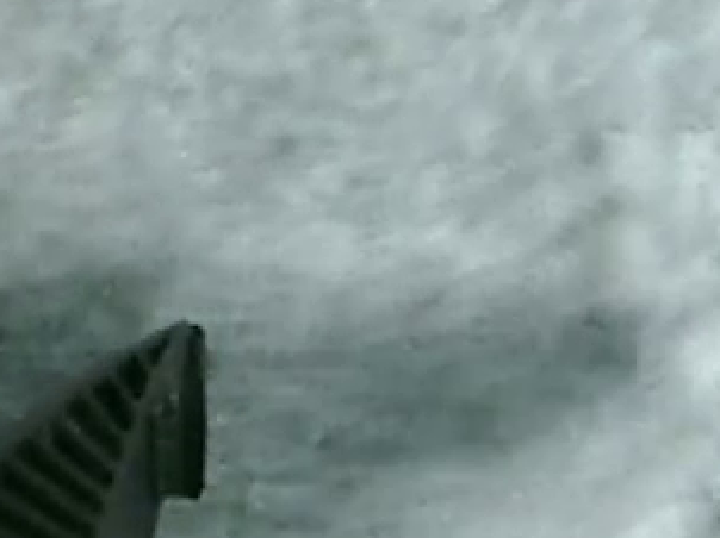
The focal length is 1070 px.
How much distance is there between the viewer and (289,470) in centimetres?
13.7

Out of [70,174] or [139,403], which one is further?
[70,174]

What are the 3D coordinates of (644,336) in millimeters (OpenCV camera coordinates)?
(36, 8, 140)

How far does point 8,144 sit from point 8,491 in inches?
2.27

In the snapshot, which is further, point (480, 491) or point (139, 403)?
point (480, 491)

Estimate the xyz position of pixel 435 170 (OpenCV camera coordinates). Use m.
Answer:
(0.010, -0.013, 0.139)

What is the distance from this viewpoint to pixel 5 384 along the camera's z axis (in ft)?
0.447

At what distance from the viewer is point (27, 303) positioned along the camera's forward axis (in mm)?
137

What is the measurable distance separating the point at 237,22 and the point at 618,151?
52mm

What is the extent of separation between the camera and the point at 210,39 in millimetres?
139

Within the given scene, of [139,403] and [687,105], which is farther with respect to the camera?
[687,105]

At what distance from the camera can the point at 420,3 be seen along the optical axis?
140mm

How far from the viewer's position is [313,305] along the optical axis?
0.138 m

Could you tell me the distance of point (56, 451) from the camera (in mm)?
100

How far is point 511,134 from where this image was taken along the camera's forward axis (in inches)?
5.52

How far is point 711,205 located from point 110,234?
0.253 ft

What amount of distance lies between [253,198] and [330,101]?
0.016 meters

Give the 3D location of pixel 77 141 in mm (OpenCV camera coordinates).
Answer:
(-37, -17, 138)

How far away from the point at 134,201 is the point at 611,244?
6.1 cm

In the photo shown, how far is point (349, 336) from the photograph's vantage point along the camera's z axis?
0.138 m

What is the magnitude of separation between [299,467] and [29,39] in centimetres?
6.6
